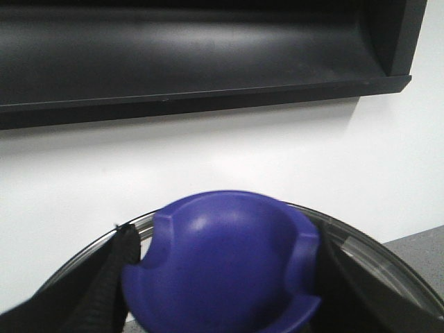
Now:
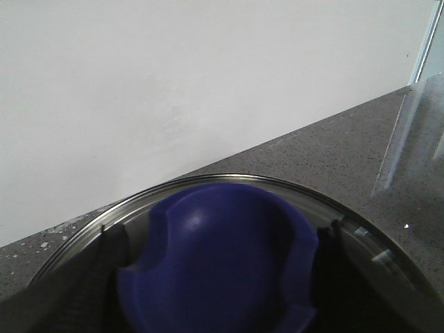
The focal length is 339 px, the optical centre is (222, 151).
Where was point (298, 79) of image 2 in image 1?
[383, 203]
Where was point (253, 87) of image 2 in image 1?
[347, 208]
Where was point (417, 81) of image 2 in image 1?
out of view
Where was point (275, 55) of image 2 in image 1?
[365, 185]
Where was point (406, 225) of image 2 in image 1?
out of view
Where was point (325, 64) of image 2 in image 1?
[406, 193]
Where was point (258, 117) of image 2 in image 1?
hidden
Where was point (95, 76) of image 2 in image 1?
hidden
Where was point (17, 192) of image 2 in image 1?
hidden
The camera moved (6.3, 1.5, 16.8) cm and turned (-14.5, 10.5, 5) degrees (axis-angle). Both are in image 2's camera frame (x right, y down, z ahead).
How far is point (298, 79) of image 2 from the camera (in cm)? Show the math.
Same point in image 1: (383, 203)
Lens distortion: small
Without the rotation = (383, 203) rotated by (14.5, -10.5, -5) degrees = (312, 105)
Disparity in y = 105 − 79 = 26 px
Pixels from centre = 105 − 151 = -46 px
Depth = (focal length × move down − pixels from centre × move ahead) ÷ disparity = (339 × 1.5 − (-46) × 16.8) ÷ 26 = (508.5 − (-772.8)) ÷ 26 = 1281.3 ÷ 26 = 49.3 cm
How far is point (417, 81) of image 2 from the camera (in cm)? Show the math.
Same point in image 1: out of view, so can't triangulate
Depth by eye ≈ 65.8 cm
